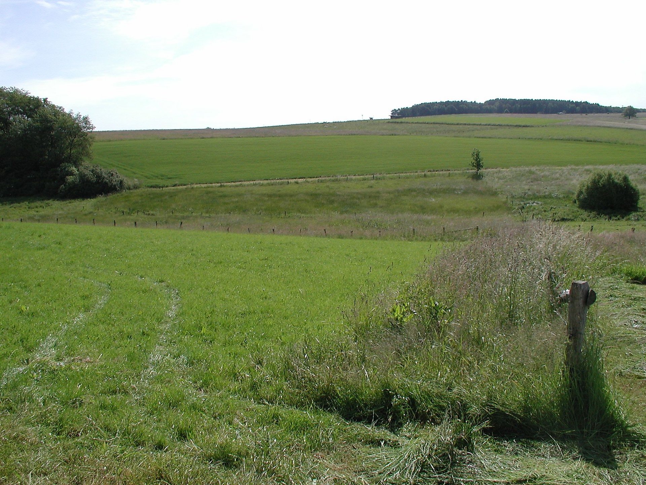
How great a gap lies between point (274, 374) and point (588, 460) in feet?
13.3

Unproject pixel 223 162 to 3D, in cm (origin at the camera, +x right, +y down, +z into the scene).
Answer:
(-1710, -1370, 7612)

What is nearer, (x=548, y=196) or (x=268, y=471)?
(x=268, y=471)

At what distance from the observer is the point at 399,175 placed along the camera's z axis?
64188mm

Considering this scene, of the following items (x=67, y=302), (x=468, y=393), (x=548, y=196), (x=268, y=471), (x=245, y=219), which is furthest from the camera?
(x=548, y=196)

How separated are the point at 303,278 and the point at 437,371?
8.34m

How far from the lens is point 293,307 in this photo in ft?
34.6

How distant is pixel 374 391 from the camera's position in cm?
569

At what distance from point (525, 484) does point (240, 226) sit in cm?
3596

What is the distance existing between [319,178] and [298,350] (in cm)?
5774

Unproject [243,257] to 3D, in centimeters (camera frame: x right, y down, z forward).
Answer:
(-312, 60, 1731)

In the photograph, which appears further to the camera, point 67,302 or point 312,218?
point 312,218

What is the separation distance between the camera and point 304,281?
1357cm

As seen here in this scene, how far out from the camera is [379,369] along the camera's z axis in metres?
6.15

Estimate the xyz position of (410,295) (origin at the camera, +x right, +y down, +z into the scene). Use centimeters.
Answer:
(169, 103, 857)

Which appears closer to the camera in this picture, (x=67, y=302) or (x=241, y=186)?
(x=67, y=302)

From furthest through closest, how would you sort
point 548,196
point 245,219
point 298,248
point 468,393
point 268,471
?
point 548,196 → point 245,219 → point 298,248 → point 468,393 → point 268,471

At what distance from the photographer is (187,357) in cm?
747

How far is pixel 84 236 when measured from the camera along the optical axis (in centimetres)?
2075

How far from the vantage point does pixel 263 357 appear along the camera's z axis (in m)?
7.38

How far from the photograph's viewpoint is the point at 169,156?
79.7m

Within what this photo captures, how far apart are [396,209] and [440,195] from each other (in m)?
8.40

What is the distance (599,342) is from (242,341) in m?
5.84
